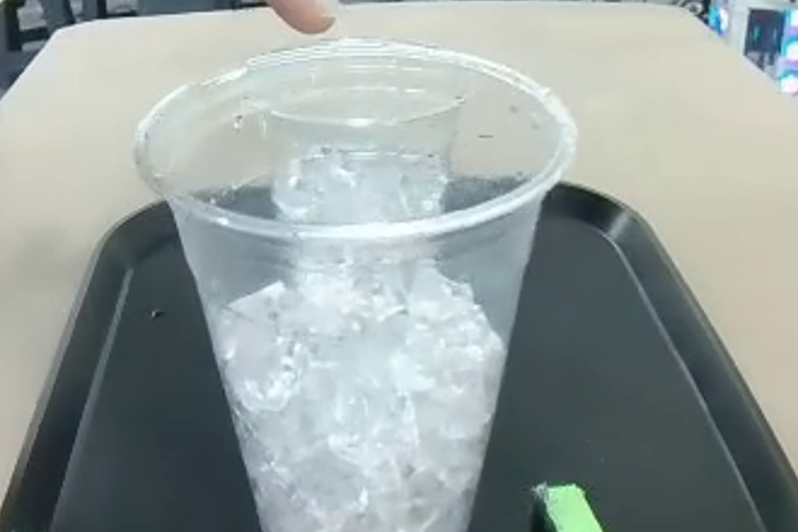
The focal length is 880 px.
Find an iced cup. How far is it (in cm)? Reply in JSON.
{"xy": [354, 187], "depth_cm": 22.3}
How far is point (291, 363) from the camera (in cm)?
17.7
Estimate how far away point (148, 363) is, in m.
0.359
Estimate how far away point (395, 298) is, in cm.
16.2
